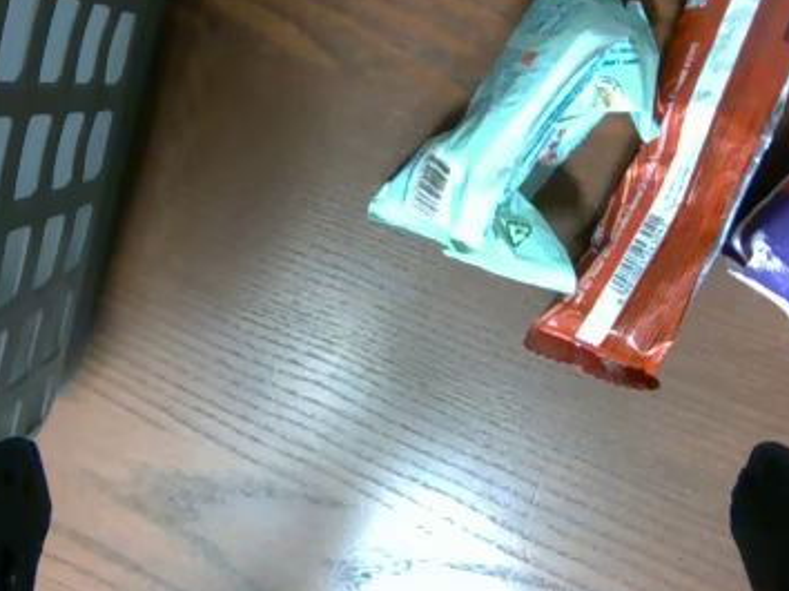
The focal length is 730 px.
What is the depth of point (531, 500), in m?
0.31
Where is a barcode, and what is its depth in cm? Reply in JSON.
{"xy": [435, 170], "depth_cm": 26.0}
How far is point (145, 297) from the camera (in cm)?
32.5
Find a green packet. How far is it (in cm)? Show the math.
Pixel: (573, 70)
Edge pixels: (461, 259), (647, 20)
Size in the image = √((647 − 461)² + (259 − 20)²) = 303 px
Physical size ≈ 10.7 cm
Depth = focal length × physical size / size in the image = 730 × 10.7 / 303 = 25.8 cm
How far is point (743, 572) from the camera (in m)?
0.30
